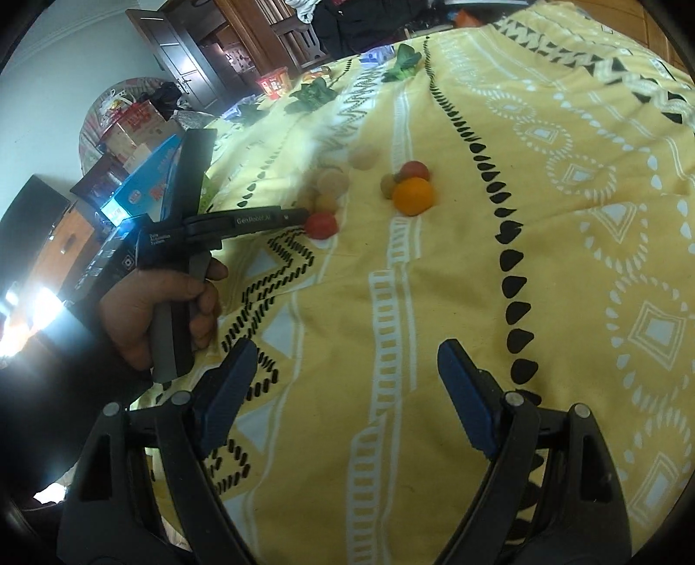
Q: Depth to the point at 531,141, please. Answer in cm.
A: about 20.6 centimetres
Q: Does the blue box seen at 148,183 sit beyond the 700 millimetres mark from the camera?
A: no
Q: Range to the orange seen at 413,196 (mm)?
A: about 216 millimetres
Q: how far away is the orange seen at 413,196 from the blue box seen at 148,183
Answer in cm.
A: about 39.3 centimetres
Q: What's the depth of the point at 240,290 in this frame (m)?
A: about 0.254 metres
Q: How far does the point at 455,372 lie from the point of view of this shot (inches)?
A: about 3.6 inches
